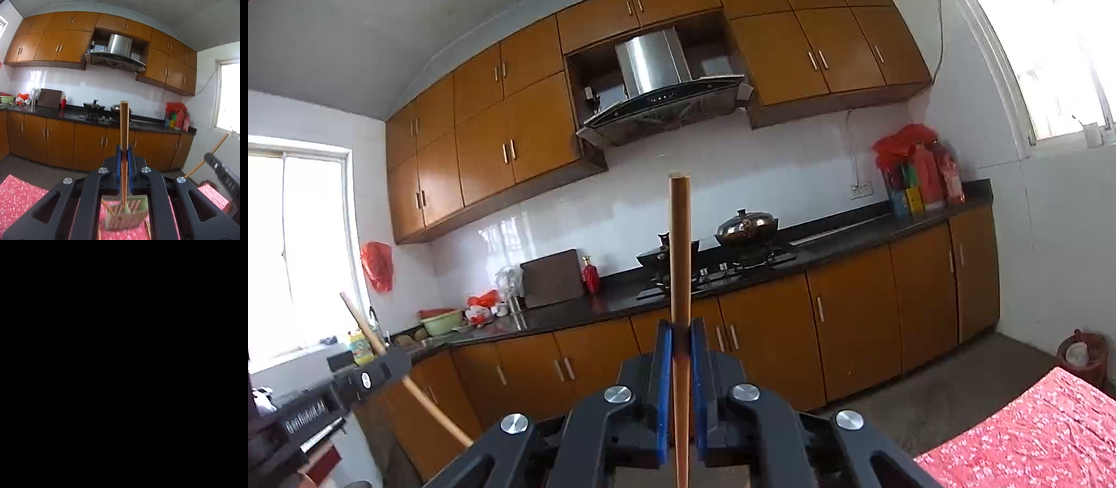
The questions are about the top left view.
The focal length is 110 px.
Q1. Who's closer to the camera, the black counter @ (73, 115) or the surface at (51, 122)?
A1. The surface at (51, 122)

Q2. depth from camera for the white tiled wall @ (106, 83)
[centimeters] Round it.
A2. 185 centimeters

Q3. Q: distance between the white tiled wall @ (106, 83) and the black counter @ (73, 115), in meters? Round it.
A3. 0.81 meters

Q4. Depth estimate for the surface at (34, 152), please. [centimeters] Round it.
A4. 122 centimeters

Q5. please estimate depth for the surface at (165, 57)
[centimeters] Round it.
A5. 159 centimeters

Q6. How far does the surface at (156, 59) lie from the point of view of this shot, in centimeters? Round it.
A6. 156 centimeters

